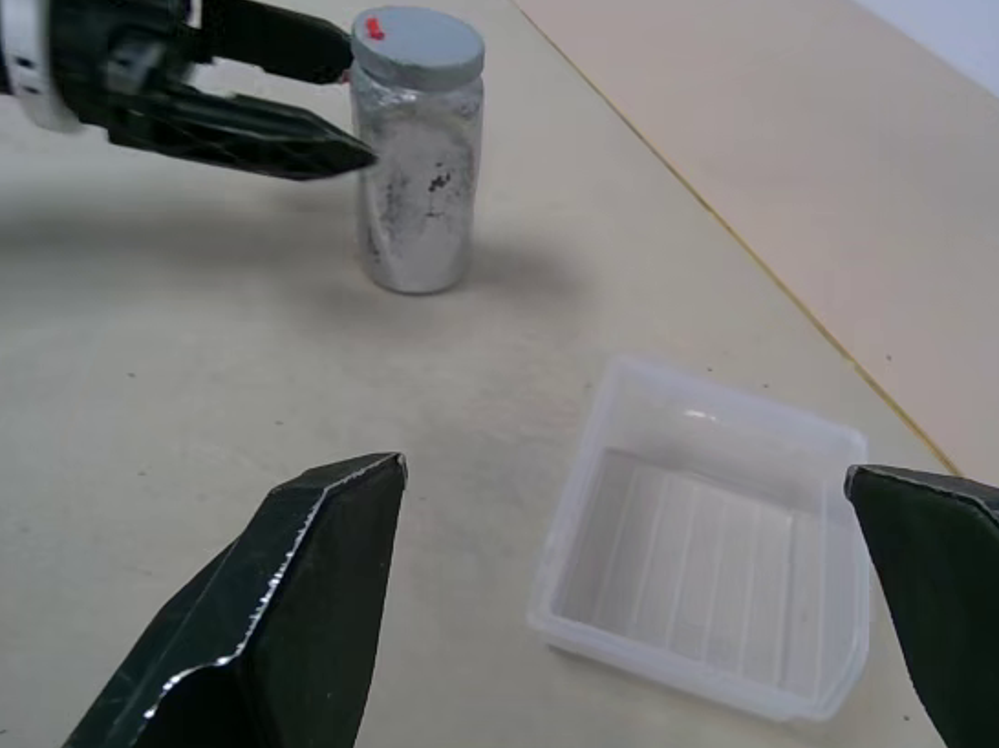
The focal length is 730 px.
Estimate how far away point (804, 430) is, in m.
0.315
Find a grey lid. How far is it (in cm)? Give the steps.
Position in the image: (423, 50)
Edge pixels: (352, 49), (483, 49)
Size in pixels = 483 - 352 = 131 px
Actual size ≈ 4.9 cm
Distance = focal length × actual size / size in pixels = 730 × 4.9 / 131 = 27.3 cm
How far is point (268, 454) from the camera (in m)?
0.262
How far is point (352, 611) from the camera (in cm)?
8.0
